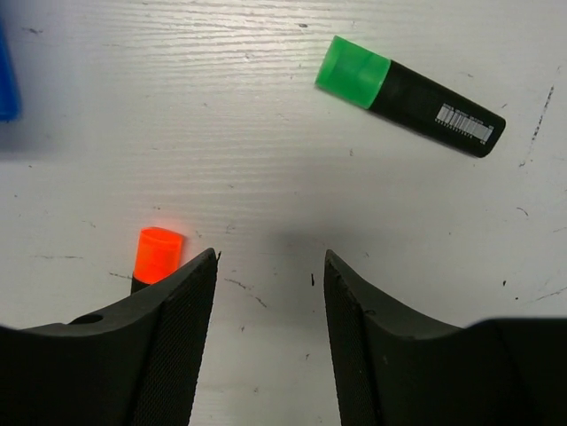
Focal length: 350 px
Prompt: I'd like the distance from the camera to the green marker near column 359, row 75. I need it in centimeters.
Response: Approximately 17.7 cm

